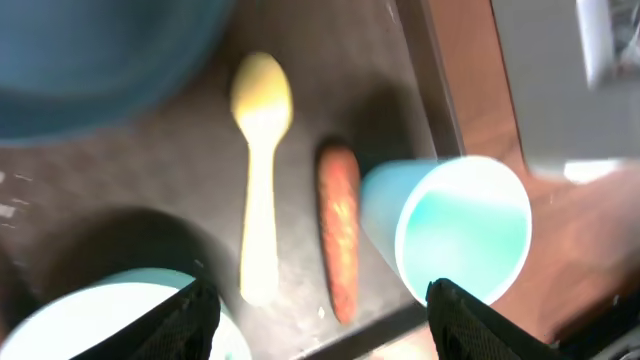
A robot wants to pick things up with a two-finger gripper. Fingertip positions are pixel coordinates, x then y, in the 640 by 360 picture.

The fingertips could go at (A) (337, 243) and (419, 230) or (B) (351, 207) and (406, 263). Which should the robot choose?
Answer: A

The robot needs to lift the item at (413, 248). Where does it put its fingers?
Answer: [[421, 148], [443, 293]]

